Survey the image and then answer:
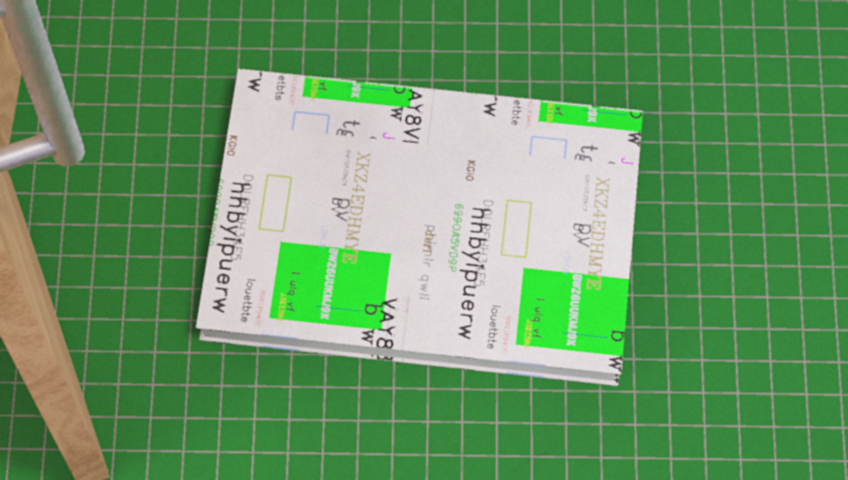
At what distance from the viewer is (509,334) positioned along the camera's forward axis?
0.967m

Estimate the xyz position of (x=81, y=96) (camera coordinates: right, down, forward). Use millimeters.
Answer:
(-163, -68, 1030)

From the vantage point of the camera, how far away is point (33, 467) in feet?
3.150

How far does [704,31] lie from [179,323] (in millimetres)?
290

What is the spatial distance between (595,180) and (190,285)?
0.193m

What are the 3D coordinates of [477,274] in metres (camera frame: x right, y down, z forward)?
(0.024, 0.016, 0.978)

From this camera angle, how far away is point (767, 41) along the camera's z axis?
3.422ft

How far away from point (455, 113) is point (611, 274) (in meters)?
0.107

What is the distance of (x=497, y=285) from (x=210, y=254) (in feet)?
0.430

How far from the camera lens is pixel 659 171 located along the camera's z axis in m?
1.017

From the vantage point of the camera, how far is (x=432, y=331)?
96.8 cm

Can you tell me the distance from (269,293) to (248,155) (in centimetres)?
6.9

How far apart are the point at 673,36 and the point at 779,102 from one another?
6.0cm

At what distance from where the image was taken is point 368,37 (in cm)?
104.3

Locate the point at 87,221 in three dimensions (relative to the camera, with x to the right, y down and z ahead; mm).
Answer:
(-157, -9, 1005)

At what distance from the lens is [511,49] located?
104.1 cm

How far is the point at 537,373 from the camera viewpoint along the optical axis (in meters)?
0.977

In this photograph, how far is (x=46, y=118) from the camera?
691 mm
